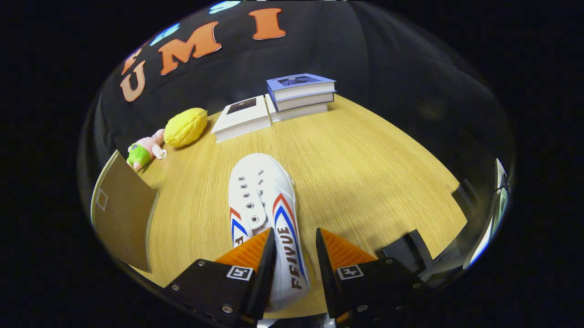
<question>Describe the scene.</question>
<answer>A gripper with orange fingers reaches toward a white shoe on a light wooden table. Some books, a yellow object and a pink and green plush-like item sit farther back. Behind them is a dark backdrop with colourful letters on it.</answer>
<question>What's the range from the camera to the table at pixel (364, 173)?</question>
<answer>20.6 cm.</answer>
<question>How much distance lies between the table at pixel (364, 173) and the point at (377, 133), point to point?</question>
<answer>Best guess: 13.0 cm.</answer>
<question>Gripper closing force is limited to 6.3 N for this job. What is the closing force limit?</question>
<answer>6.3 N</answer>
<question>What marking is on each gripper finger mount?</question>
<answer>A black and white square tag</answer>
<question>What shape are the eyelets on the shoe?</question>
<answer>Small and round</answer>
